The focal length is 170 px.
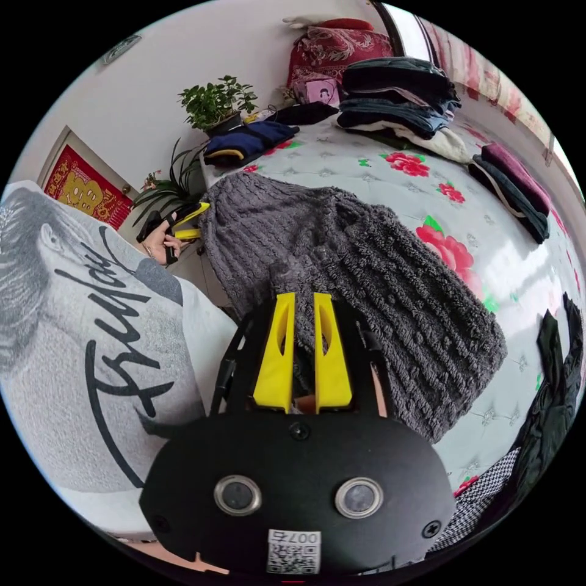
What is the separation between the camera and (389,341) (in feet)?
0.635

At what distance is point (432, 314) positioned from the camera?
0.592ft

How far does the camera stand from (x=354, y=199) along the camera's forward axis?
0.303 m

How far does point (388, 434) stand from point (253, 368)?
59mm

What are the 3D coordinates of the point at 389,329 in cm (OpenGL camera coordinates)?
(12.0, -4.0, -19.4)

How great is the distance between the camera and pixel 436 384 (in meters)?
0.158

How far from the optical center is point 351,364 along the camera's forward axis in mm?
70

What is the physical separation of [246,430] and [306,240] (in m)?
0.328

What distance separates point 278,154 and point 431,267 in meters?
0.650

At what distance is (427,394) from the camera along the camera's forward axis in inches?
6.36

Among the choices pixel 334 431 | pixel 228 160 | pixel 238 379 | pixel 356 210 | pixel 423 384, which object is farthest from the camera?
pixel 228 160

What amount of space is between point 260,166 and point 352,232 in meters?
0.515

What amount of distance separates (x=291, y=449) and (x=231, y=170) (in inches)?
30.71

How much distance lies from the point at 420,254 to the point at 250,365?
0.230 metres

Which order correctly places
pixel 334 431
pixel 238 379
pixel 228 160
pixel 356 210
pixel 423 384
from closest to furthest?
pixel 334 431, pixel 238 379, pixel 423 384, pixel 356 210, pixel 228 160

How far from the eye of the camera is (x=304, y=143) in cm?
50.7

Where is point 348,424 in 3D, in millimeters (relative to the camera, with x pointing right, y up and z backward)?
(17, -40, -44)

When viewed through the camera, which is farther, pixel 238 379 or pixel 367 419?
pixel 238 379

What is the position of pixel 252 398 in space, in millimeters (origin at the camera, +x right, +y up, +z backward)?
(-17, -40, -60)

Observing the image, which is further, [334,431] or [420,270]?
[420,270]

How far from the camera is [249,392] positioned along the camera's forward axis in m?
0.061

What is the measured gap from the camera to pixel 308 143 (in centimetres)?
50.0

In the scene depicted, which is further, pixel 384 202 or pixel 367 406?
pixel 384 202
